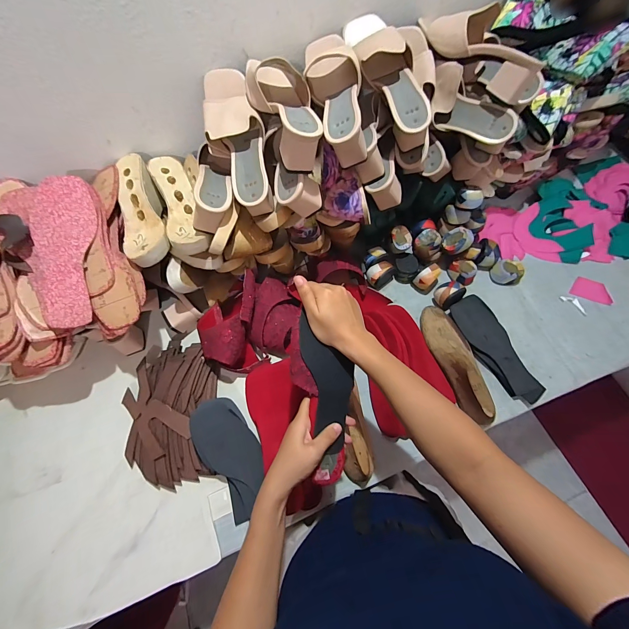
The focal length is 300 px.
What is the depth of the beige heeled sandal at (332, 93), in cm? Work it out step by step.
Opposite edges: (320, 38), (362, 162)
True size ≈ 21.2 cm
Size in pixels = √((362 - 320)² + (162 - 38)²) = 131 px
Depth = focal length · true size / size in pixels = 300 · 21.2 / 131 = 48.5 cm
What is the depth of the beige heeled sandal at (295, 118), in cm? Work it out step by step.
Opposite edges: (250, 60), (311, 172)
True size ≈ 19.5 cm
Size in pixels = √((311 - 250)² + (172 - 60)²) = 128 px
Depth = focal length · true size / size in pixels = 300 · 19.5 / 128 = 45.7 cm
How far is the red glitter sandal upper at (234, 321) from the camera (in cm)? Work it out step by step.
Opposite edges: (246, 270), (253, 368)
True size ≈ 19.5 cm
Size in pixels = √((253 - 246)² + (368 - 270)²) = 98 px
Depth = focal length · true size / size in pixels = 300 · 19.5 / 98 = 59.7 cm
